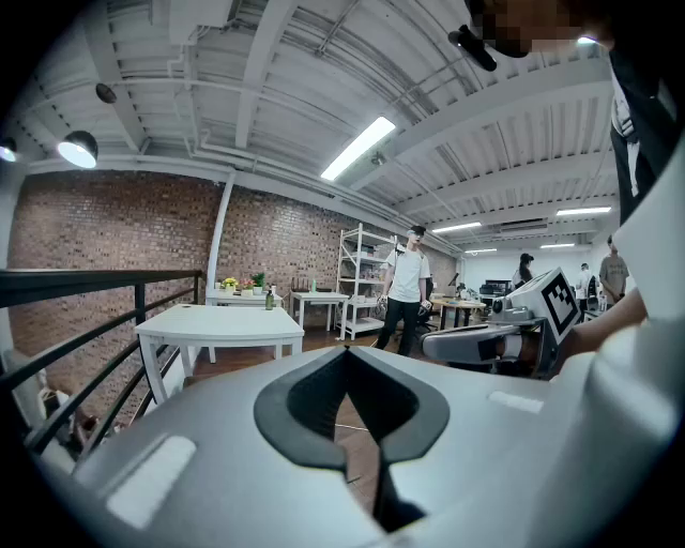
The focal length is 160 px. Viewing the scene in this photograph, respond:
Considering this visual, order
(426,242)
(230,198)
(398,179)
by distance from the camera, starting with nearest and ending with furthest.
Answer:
(230,198)
(398,179)
(426,242)

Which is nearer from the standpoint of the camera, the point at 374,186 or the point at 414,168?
the point at 414,168

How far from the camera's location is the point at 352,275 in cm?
299.5

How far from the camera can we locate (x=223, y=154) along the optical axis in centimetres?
147.1

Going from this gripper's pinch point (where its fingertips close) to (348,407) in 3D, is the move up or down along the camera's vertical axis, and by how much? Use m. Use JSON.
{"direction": "down", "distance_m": 0.961}

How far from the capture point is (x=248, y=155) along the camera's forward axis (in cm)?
152.8

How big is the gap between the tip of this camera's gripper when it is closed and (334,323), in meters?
2.80

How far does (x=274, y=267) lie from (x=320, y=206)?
1.27 m

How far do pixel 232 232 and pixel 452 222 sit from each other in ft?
15.62

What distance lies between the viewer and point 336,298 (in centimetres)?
221.8

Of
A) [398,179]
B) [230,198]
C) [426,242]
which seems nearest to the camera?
[230,198]

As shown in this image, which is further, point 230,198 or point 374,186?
point 374,186

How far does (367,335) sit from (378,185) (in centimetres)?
266.6

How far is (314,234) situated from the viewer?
8.458 feet

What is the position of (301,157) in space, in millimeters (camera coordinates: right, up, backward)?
(-615, 1711, -2054)

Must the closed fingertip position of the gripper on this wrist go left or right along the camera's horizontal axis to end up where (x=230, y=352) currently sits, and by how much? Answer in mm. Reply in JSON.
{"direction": "left", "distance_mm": 1281}

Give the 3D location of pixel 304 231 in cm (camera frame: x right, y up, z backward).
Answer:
(-61.0, 66.1, -248.6)

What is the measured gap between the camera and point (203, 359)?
4.035ft

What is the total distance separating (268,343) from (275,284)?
5.836 ft

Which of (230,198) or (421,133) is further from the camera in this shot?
(230,198)

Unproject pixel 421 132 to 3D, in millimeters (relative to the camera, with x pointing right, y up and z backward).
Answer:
(859, 1552, -1331)

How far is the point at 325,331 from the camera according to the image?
103.62 inches

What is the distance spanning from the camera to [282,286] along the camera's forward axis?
90.73 inches

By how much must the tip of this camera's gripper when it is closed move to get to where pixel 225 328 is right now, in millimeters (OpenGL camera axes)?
(-527, -190, -491)

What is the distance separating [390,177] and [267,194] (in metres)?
2.01

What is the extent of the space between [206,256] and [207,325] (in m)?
1.70

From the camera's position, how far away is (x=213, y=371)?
109.9 cm
